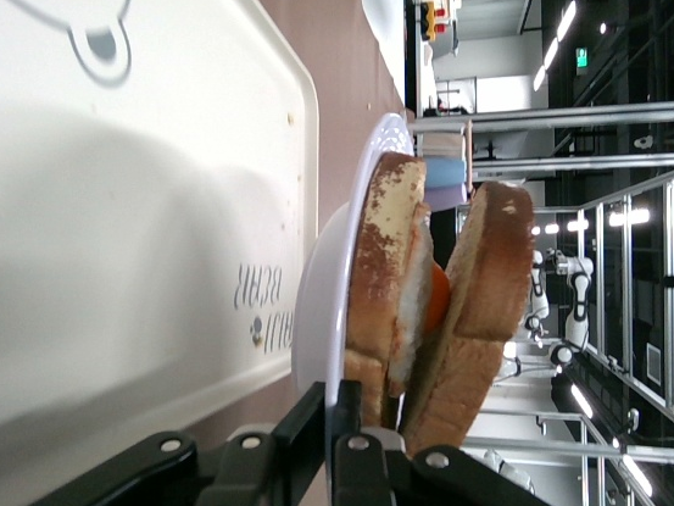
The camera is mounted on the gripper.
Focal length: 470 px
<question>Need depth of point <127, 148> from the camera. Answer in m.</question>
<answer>0.217m</answer>
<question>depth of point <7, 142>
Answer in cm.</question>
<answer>16.0cm</answer>
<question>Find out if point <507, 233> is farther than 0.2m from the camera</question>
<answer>No</answer>
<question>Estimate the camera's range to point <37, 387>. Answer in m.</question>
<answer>0.170m</answer>
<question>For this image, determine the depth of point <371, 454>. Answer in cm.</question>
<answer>11.5cm</answer>
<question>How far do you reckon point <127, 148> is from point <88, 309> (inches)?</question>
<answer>2.9in</answer>
